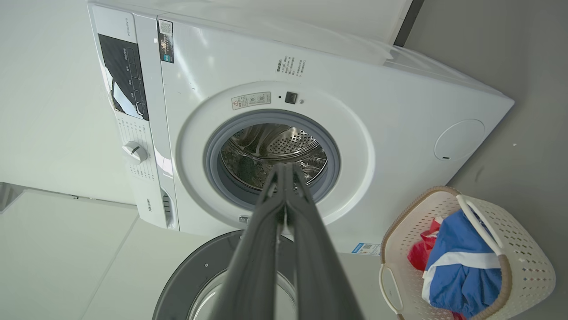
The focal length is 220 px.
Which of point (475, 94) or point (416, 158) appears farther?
point (416, 158)

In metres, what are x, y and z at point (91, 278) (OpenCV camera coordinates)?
(-0.963, 0.609, 1.072)

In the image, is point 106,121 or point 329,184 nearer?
point 329,184

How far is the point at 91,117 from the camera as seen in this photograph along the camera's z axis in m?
1.04

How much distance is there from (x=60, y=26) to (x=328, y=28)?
40.56 inches

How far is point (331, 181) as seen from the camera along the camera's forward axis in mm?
572

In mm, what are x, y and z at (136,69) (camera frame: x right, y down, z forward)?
(-265, -161, 395)

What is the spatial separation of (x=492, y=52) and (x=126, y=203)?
188.2 cm

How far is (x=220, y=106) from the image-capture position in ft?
1.47

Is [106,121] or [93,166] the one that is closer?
[106,121]

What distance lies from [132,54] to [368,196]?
0.60 metres

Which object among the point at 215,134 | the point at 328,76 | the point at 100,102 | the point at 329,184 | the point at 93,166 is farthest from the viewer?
the point at 93,166

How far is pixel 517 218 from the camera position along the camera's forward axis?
413mm

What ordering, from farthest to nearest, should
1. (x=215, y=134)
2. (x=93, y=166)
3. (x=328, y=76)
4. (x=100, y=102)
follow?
(x=93, y=166) → (x=100, y=102) → (x=215, y=134) → (x=328, y=76)

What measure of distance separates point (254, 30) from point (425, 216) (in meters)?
0.56

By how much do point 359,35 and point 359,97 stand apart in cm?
61.6

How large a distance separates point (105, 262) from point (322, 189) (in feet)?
4.19

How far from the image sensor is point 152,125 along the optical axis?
1.523 feet

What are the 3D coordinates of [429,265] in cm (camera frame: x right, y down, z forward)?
(31.4, 22.8, 45.8)

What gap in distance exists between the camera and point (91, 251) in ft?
3.86

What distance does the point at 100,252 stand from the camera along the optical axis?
3.872 feet

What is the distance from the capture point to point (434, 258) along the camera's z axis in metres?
0.45

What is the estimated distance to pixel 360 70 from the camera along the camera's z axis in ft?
1.27
